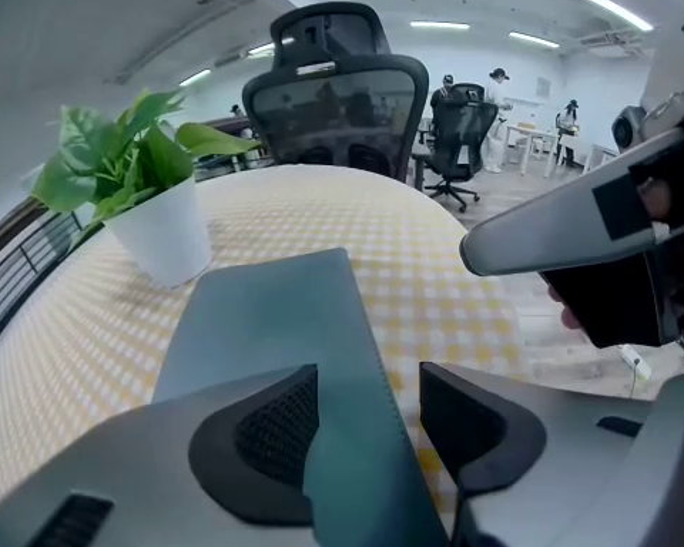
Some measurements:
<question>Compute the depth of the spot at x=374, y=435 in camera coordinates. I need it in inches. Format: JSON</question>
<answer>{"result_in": 3.6}</answer>
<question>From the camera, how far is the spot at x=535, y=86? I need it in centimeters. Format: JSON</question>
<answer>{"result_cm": 231.0}</answer>
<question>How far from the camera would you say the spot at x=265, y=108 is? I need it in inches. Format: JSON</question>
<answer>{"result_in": 19.2}</answer>
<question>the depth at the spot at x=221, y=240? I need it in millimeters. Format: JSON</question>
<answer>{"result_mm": 277}</answer>
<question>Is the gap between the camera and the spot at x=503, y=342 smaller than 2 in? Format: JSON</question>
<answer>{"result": false}</answer>
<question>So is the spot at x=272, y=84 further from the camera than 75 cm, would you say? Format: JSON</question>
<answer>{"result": false}</answer>
